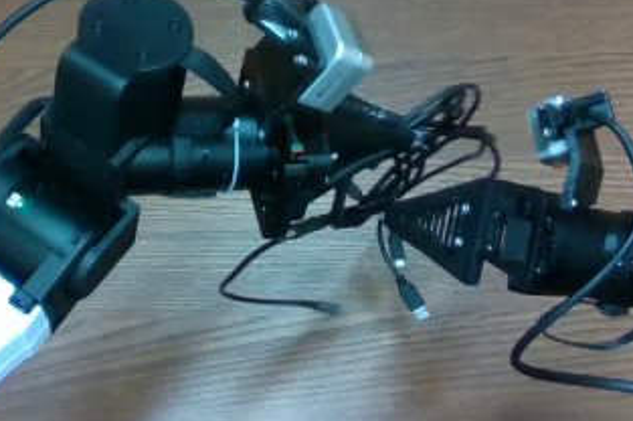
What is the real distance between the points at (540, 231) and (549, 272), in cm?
3.2
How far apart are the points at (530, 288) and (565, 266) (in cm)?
2.7
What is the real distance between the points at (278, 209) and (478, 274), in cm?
14.2
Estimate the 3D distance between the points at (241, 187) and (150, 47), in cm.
12.3
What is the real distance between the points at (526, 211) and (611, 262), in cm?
5.7
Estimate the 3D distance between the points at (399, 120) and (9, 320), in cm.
26.5
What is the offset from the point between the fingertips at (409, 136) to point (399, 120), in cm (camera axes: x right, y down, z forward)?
-0.8, -0.9, -0.8
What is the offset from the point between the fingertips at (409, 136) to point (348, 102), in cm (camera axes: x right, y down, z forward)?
-4.1, -1.9, -2.4
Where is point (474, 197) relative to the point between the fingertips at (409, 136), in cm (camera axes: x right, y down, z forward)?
3.9, 3.7, -0.2
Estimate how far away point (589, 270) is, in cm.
56.1
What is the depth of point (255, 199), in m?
0.552
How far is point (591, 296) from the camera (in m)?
0.572
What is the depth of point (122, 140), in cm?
46.9
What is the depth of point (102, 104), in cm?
43.4
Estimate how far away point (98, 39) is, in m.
0.441
